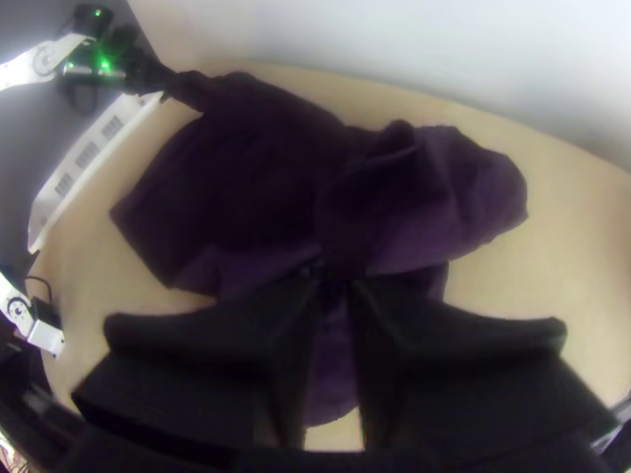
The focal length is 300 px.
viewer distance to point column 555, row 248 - 236 millimetres.
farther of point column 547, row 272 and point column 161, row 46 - Point column 161, row 46.
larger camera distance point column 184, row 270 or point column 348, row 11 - Point column 348, row 11.
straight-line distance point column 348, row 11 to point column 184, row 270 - 519 millimetres.
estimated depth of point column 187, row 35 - 834 millimetres.
